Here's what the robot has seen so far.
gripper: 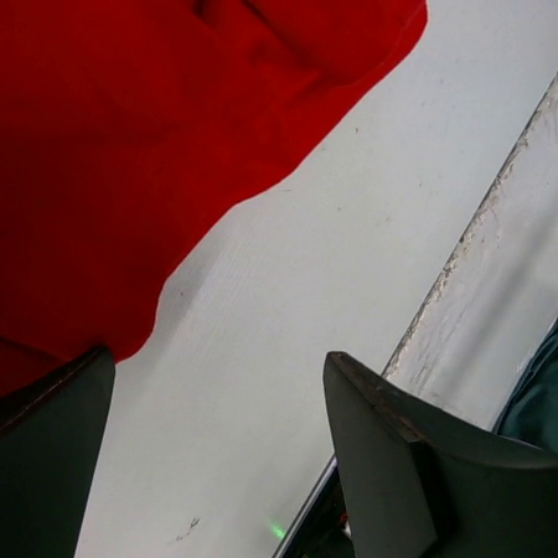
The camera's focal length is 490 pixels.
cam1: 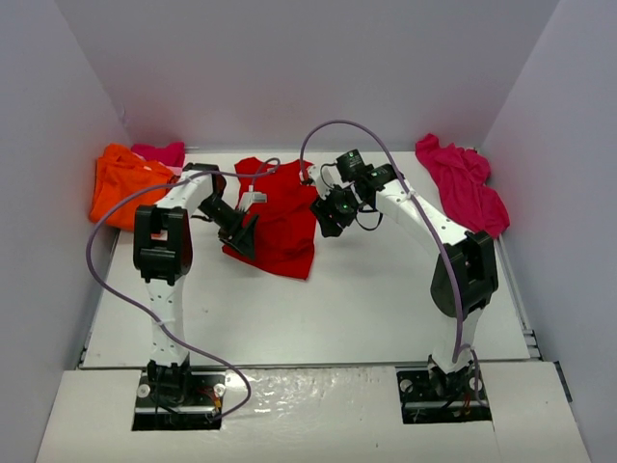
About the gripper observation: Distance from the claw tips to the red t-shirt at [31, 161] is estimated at 0.076m.
